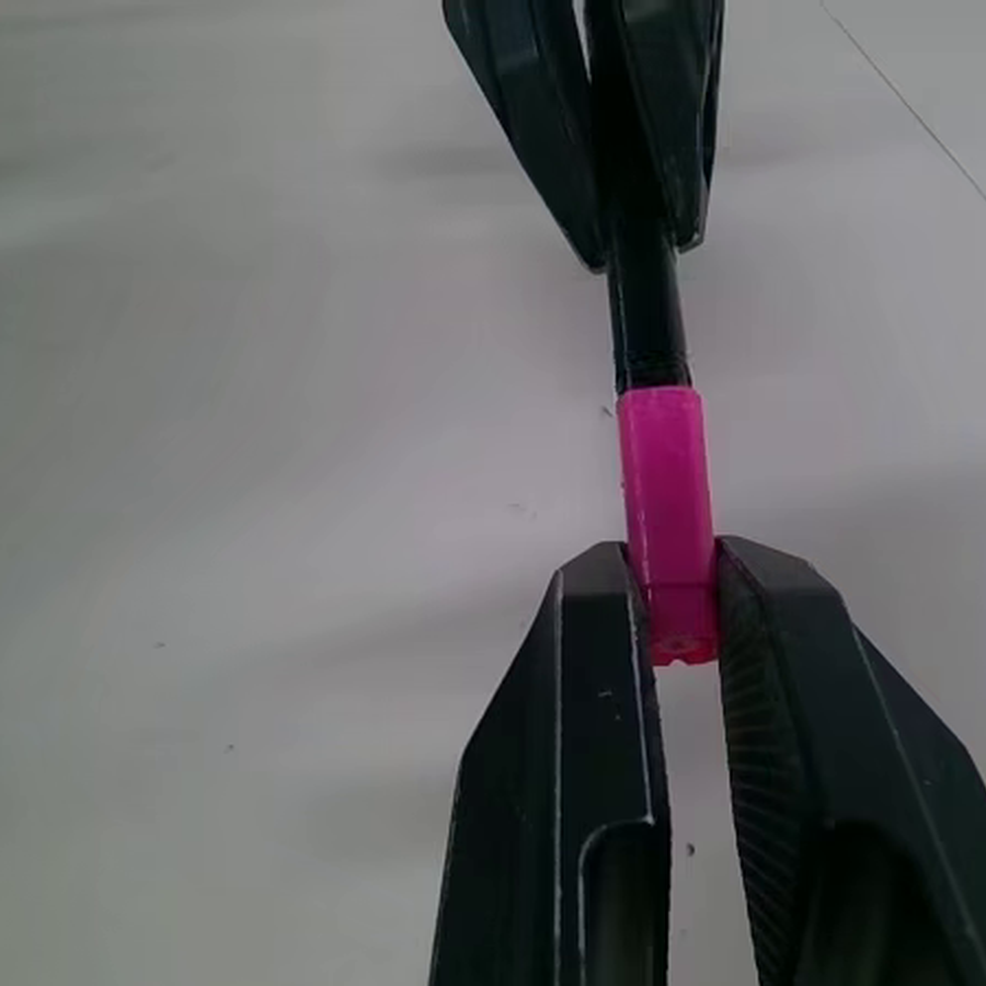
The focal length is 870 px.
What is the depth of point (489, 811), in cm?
6.2
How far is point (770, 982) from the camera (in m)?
0.07
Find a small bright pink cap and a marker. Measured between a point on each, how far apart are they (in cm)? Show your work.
Small bright pink cap: pixel (660, 498), depth: about 9.9 cm
Marker: pixel (643, 334), depth: about 10.6 cm
Difference across the image: about 2.0 cm
Depth difference = 10.6 - 9.9 = 0.7 cm
Distance = sqrt(difference across the image^2 + depth difference^2) = sqrt(2.0^2 + 0.7^2) = 2.1 cm
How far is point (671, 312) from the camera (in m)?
0.11
